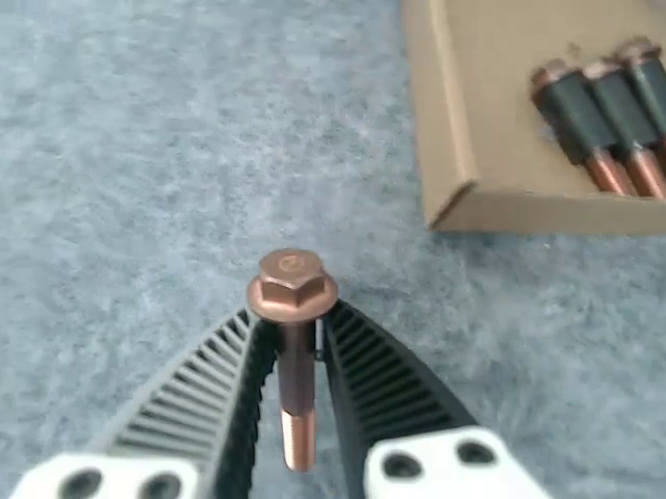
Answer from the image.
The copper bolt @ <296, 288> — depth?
I'd say 10.7 cm.

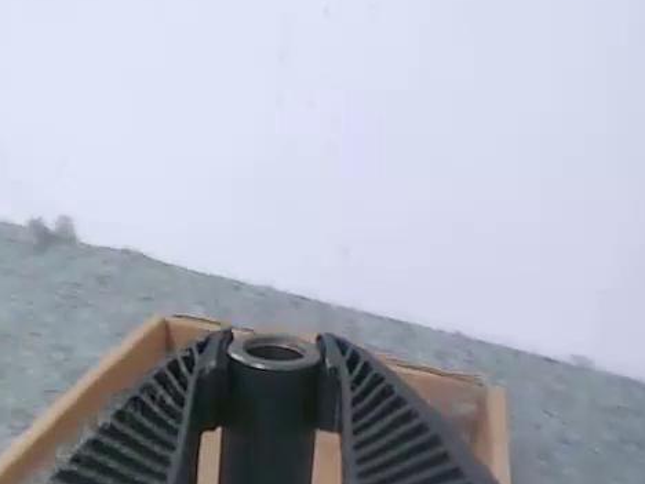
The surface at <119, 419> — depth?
I'd say 9.5 cm.

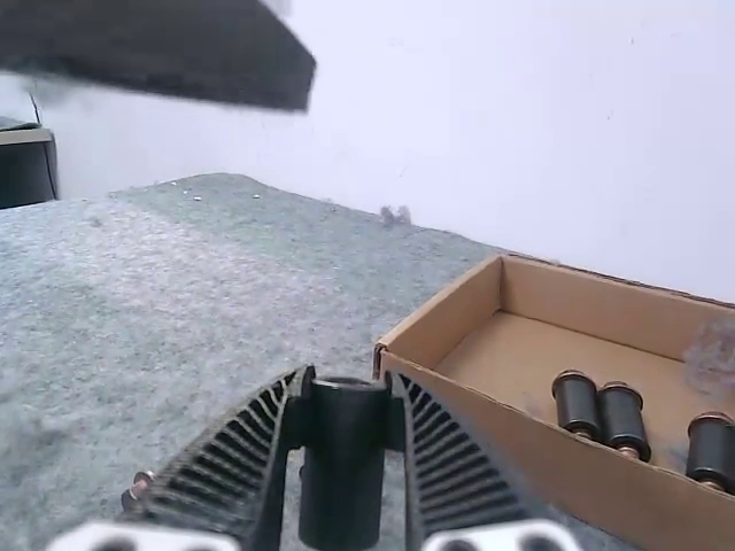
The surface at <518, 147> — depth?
I'd say 46.5 cm.

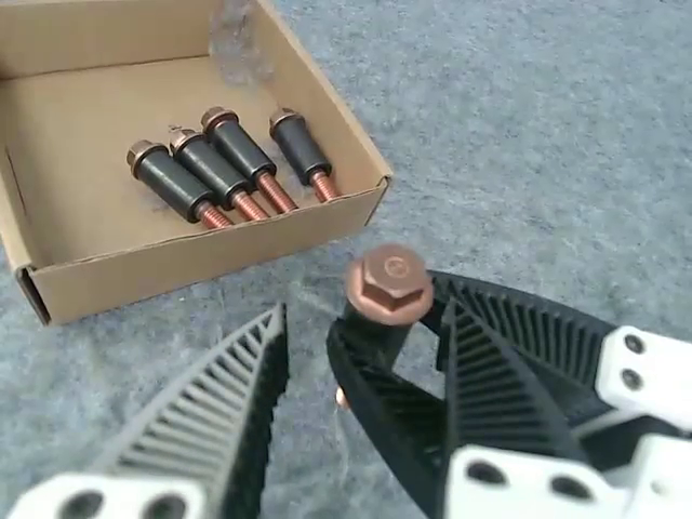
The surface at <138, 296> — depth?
I'd say 20.0 cm.

